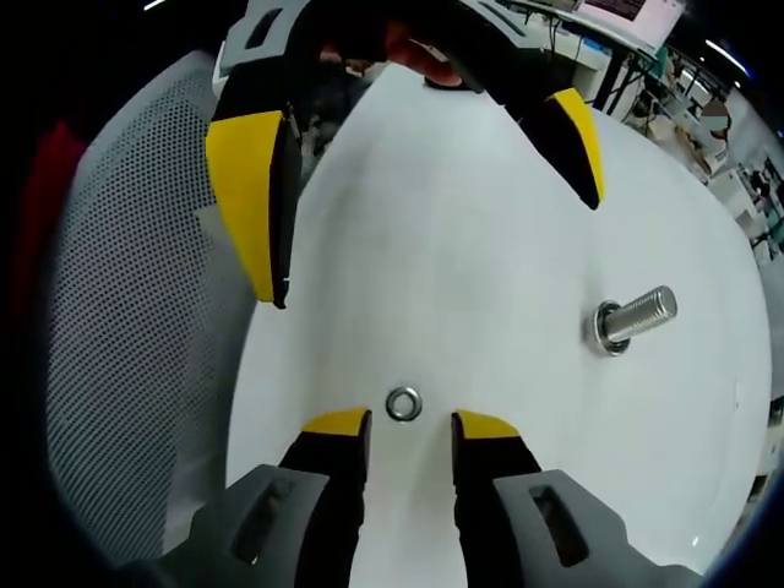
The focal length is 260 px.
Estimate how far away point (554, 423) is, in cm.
12.4
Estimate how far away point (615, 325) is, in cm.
11.4
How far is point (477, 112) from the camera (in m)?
0.230
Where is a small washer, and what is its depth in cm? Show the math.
Pixel: (404, 417)
Edge pixels: (386, 404), (422, 404)
Size in the image = 422 - 386 = 36 px
Real size ≈ 1.9 cm
Depth = focal length * real size / size in the image = 260 * 1.9 / 36 = 13.7 cm
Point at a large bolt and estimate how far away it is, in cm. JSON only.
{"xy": [616, 324], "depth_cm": 11.3}
